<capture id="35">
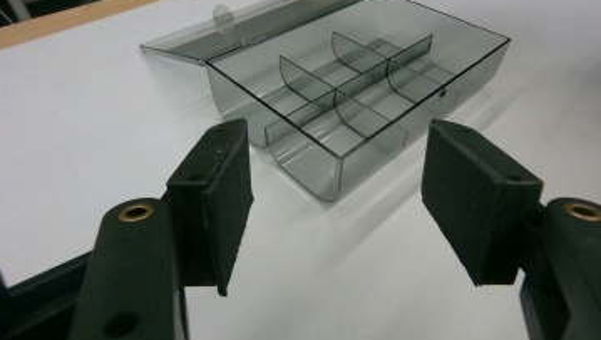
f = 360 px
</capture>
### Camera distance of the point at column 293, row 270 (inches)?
Roughly 7.3 in

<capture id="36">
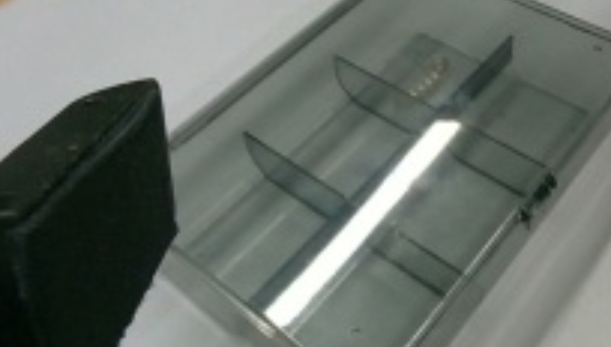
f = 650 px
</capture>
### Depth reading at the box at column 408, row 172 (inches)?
Roughly 11.3 in

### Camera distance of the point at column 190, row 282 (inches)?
Roughly 9.5 in

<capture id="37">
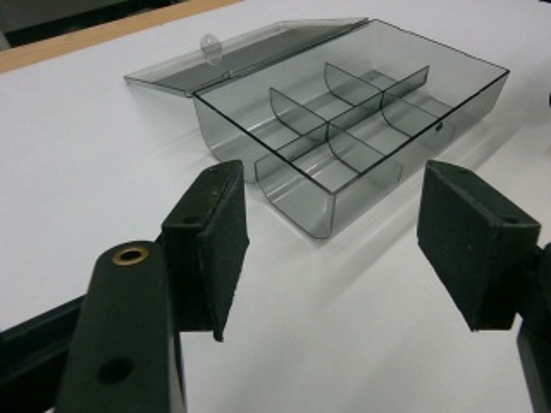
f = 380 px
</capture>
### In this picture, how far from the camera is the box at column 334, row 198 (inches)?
Roughly 6.9 in

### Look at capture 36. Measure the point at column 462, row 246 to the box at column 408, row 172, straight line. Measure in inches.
Roughly 1.7 in

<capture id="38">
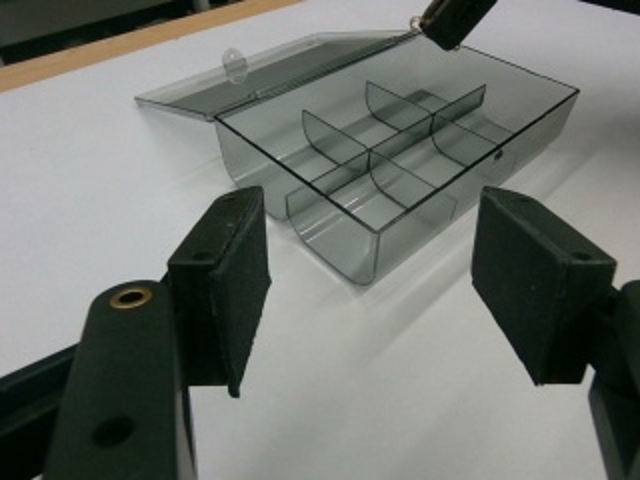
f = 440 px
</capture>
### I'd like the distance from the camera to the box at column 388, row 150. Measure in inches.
Roughly 10.3 in

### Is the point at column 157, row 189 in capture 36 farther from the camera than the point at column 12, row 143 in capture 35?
No

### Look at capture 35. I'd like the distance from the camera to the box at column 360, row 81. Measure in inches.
Roughly 10.5 in

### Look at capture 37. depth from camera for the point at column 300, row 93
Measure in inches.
Roughly 11.9 in

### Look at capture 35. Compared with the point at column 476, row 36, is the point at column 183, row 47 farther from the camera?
Yes

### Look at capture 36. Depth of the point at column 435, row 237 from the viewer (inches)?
Roughly 10.4 in

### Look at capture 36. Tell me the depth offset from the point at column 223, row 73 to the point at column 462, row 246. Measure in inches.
Roughly -3.4 in

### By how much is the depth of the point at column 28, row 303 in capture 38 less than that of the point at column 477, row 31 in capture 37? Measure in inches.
7.4 in

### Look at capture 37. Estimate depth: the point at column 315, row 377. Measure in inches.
Roughly 6.3 in

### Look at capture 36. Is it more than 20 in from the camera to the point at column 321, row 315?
No

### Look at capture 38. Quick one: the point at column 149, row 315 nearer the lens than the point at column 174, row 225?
Yes

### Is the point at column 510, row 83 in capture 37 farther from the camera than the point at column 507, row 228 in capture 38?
Yes

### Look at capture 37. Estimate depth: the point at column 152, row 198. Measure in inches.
Roughly 9.5 in

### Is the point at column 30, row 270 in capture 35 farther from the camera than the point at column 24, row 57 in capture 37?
No

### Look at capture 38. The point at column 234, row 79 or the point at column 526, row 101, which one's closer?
The point at column 526, row 101

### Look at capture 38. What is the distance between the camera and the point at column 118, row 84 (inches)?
Roughly 14.2 in

